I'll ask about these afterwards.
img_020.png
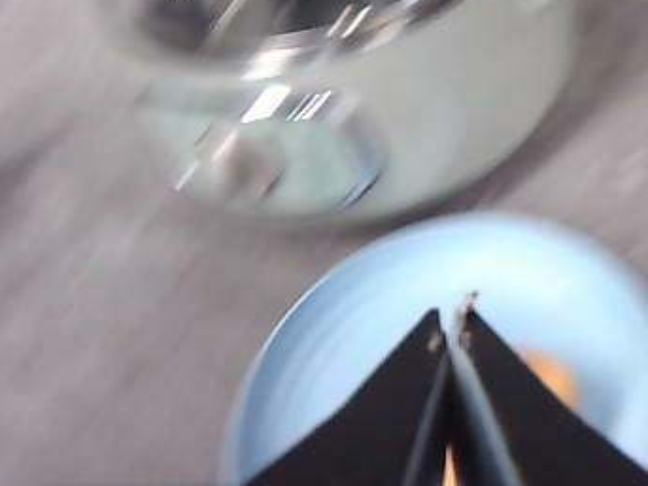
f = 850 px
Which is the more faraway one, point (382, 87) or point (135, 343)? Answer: Point (135, 343).
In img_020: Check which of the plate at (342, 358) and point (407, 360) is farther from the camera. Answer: The plate at (342, 358).
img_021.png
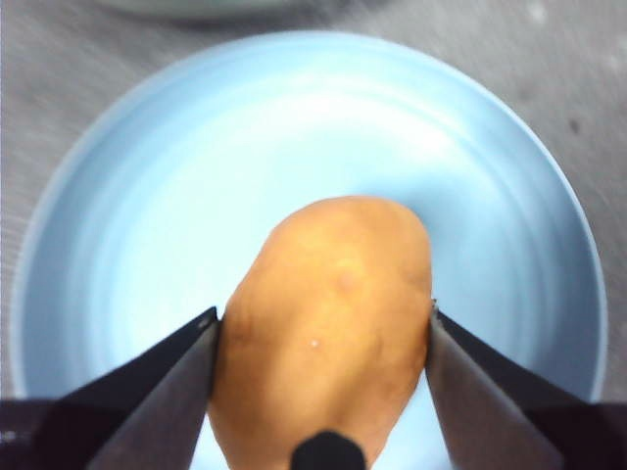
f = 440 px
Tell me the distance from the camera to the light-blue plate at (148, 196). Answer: 176 mm.
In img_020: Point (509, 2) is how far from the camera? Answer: 372 mm.
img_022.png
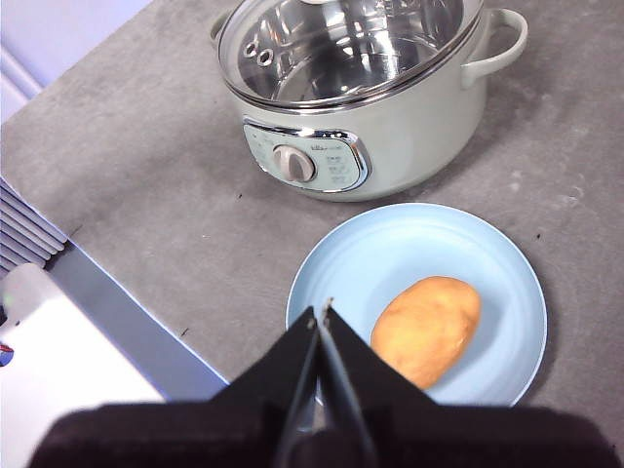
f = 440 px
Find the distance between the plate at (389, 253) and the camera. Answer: 398 mm.
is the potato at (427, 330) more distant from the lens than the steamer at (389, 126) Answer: No.
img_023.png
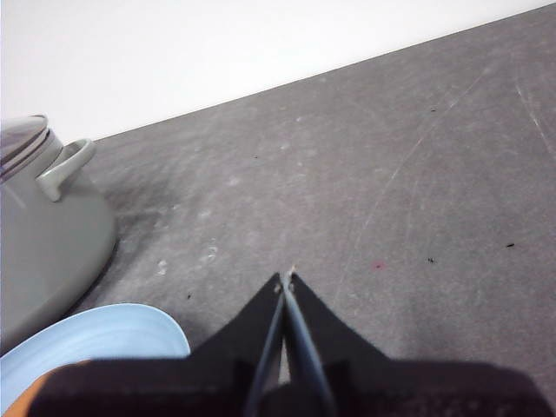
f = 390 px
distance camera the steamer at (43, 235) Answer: 321 mm.
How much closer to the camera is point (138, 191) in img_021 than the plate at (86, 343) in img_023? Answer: 130 mm.
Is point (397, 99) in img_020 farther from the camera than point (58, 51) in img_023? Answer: No.
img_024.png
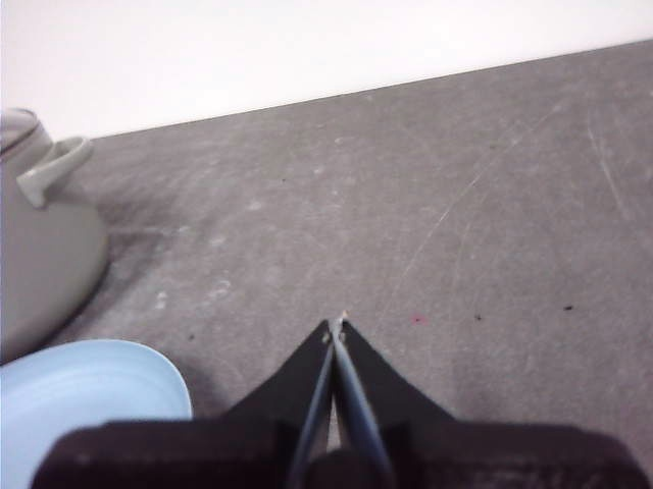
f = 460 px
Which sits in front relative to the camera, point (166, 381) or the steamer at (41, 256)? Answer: Point (166, 381).
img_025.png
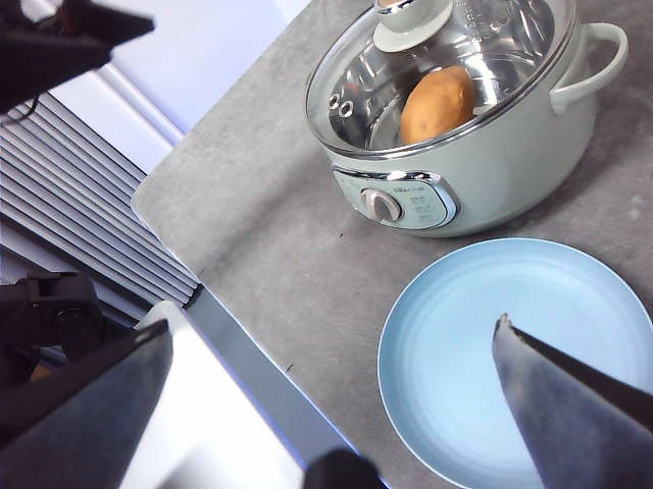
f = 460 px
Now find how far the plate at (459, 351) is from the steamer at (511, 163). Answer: 157 mm.
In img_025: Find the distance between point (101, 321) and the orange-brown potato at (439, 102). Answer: 402 mm.
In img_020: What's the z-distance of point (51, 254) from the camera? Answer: 532 mm.
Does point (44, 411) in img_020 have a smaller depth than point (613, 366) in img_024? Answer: No.
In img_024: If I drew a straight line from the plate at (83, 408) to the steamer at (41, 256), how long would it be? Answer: 113 mm.
